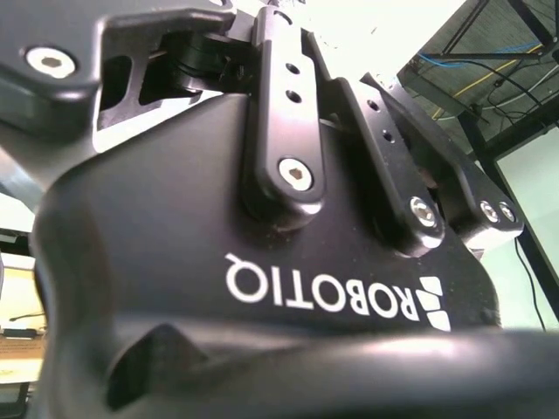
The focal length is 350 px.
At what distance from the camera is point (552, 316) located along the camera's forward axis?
116.0cm

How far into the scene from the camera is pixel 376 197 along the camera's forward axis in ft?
0.303

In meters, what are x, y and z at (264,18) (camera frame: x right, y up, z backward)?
(-0.005, 0.068, -0.123)

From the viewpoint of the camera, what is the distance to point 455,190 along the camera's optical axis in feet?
0.384

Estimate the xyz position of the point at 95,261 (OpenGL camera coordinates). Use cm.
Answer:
(-3.0, -0.9, -5.7)

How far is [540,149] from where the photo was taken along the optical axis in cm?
111.7

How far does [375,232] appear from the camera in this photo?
3.50 inches

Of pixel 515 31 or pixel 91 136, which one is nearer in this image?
pixel 91 136

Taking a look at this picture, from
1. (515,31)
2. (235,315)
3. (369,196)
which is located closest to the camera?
(235,315)

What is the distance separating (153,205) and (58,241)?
17mm

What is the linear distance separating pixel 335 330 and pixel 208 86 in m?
0.101

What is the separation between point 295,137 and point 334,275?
0.114ft

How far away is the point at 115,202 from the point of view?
64 mm

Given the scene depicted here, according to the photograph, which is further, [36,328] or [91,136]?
[36,328]

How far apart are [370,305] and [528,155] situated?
53.44 inches

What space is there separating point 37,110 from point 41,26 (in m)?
0.020

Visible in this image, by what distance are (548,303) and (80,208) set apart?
1481 millimetres

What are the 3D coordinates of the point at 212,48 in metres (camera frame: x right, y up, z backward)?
(-0.023, 0.056, -0.121)

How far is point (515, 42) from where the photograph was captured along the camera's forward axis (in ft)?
3.469

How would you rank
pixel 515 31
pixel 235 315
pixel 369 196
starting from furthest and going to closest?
1. pixel 515 31
2. pixel 369 196
3. pixel 235 315

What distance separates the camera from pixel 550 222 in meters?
1.269

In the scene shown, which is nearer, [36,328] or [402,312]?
[402,312]

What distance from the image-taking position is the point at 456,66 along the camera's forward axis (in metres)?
1.133
